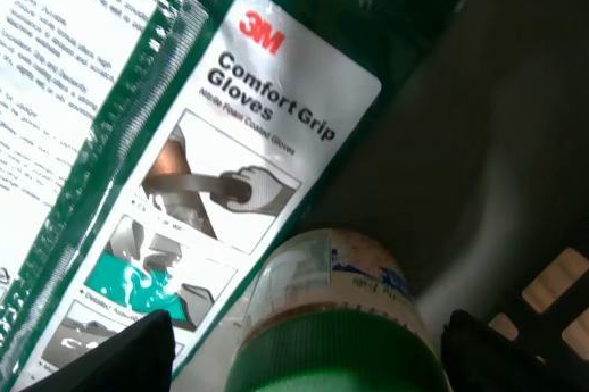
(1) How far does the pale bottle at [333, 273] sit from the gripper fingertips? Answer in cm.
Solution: 1.7
